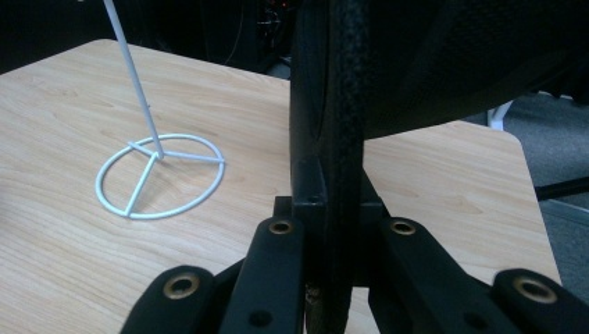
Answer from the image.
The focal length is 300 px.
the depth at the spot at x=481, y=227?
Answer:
Roughly 31.0 centimeters from the viewpoint.
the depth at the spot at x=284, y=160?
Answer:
Roughly 37.3 centimeters from the viewpoint.
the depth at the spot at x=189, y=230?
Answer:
Roughly 29.0 centimeters from the viewpoint.
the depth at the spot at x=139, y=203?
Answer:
Roughly 31.0 centimeters from the viewpoint.
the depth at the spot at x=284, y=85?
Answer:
Roughly 52.0 centimeters from the viewpoint.
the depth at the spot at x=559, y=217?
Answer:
Roughly 116.5 centimeters from the viewpoint.
